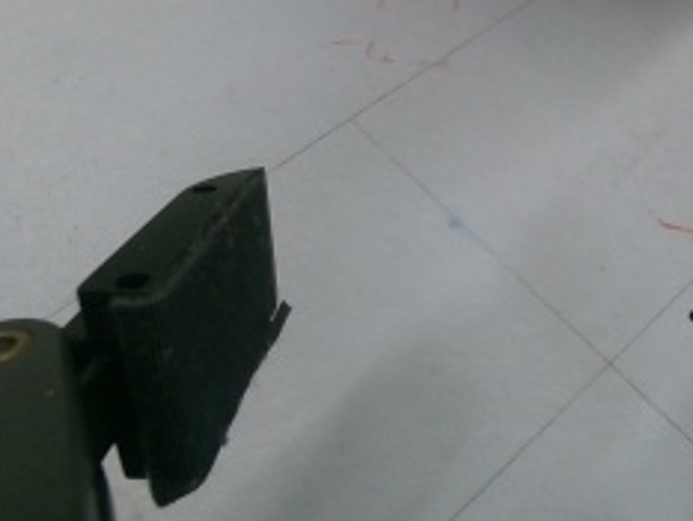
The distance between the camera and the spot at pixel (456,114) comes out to 18 cm.
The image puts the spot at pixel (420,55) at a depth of 19 cm.
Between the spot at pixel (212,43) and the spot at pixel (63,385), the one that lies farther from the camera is the spot at pixel (212,43).
